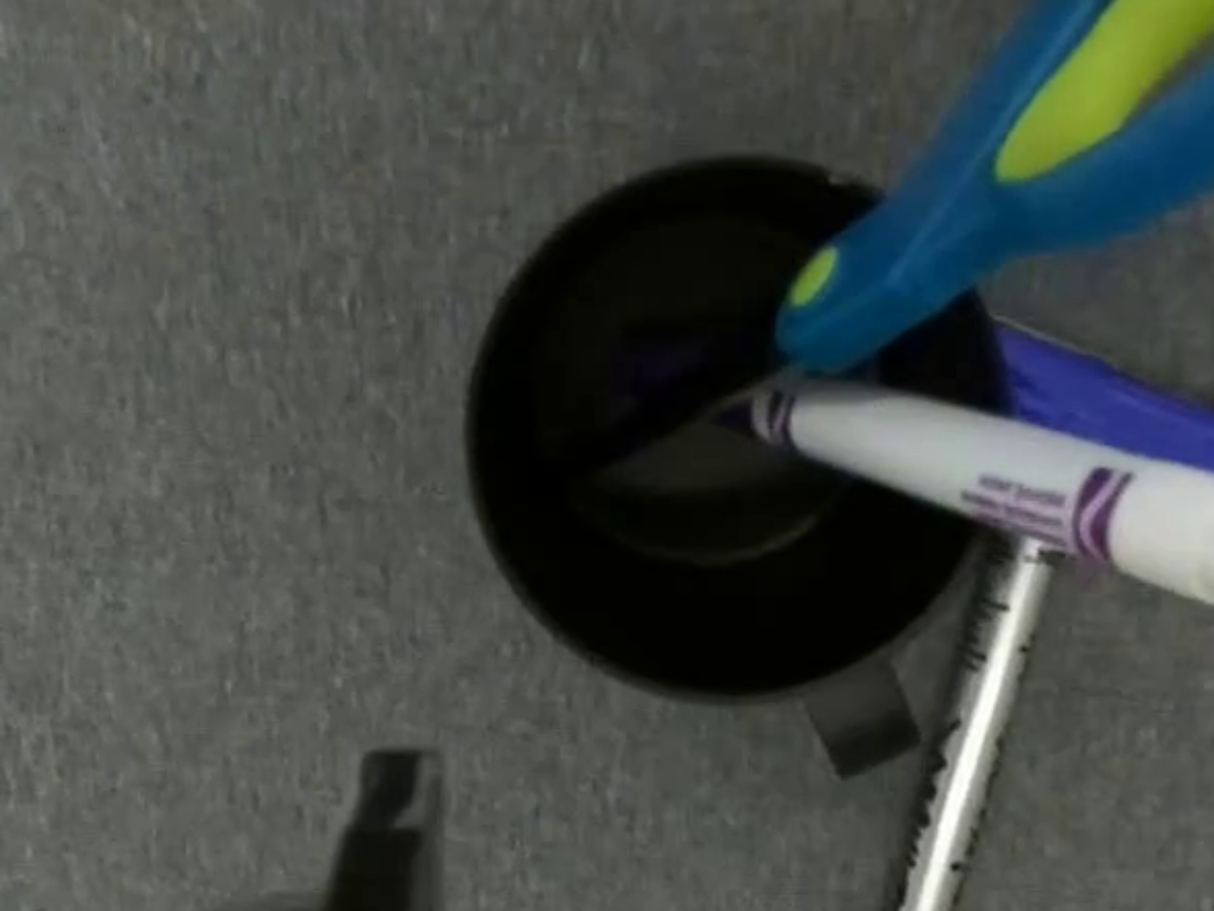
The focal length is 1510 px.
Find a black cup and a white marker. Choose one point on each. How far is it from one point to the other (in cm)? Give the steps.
Black cup: at (736, 574), depth: about 30.1 cm
White marker: at (1186, 526), depth: about 18.1 cm
Gap across the image: about 4.1 cm
Depth gap = 30.1 - 18.1 = 12.0 cm
Straight-line distance = sqrt(gap across the image^2 + depth gap^2) = sqrt(4.1^2 + 12.0^2) = 12.7 cm
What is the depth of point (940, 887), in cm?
34.7
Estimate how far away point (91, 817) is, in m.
0.366
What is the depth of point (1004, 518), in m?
0.206
